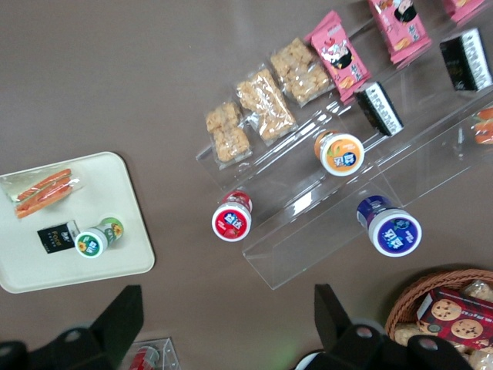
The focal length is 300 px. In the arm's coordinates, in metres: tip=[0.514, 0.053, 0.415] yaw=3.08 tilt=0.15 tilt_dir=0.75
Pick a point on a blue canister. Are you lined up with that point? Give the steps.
Blue canister: at (394, 231)
Where the gripper would land: (268, 161)
Gap right in the picture ≈ 0.155 m
Gap up in the picture ≈ -0.048 m
Picture right, in the arm's axes = (cos(yaw), sin(yaw)) = (cos(3.08), sin(3.08)) = (-0.998, 0.062)
Picture up, in the arm's axes = (-sin(yaw), cos(yaw)) = (-0.062, -0.998)
Move = gap right * picture right + gap up * picture up = 0.155 * (-0.998, 0.062) + (-0.048) * (-0.062, -0.998) = (-0.152, 0.058) m
New position = tip + move = (0.514, 0.053) + (-0.152, 0.058) = (0.362, 0.111) m
Distance to move = sqrt((-0.152)^2 + 0.058^2) = 0.163 m
Lined up (within 0.02 m)? 0.163 >= 0.02, so no
